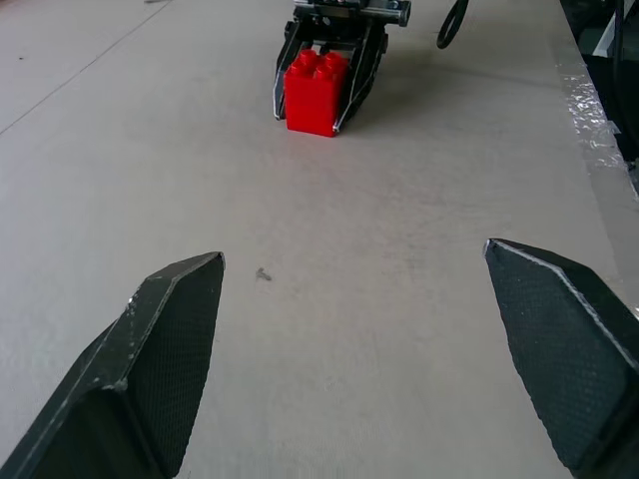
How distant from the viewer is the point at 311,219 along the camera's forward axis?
0.200 metres

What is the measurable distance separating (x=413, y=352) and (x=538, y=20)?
340mm

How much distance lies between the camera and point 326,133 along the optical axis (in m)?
0.244

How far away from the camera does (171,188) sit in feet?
0.721

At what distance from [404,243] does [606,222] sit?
0.102 meters

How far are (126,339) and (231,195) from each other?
15.8 centimetres

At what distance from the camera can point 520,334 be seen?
86mm

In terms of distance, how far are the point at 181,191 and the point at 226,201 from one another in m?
0.028

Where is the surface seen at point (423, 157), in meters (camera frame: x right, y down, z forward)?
(0.061, -0.049, 0.230)

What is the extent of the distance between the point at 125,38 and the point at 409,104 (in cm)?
26.1

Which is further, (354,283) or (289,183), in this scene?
(289,183)

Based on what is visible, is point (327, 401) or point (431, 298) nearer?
point (327, 401)

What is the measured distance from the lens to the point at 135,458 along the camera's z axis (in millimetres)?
62

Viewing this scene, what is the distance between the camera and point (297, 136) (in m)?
0.247

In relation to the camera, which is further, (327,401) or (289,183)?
(289,183)

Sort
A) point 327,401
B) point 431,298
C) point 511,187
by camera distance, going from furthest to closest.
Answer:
1. point 511,187
2. point 431,298
3. point 327,401

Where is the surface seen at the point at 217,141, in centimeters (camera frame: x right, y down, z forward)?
(-6.4, -6.3, 24.6)

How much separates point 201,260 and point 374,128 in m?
0.188

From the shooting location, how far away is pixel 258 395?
142mm

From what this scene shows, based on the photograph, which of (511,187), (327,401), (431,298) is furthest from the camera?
(511,187)

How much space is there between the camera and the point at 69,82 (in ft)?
0.979

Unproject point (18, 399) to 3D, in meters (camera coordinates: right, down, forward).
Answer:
(-0.112, 0.059, 0.144)

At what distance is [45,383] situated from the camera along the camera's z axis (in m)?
0.148
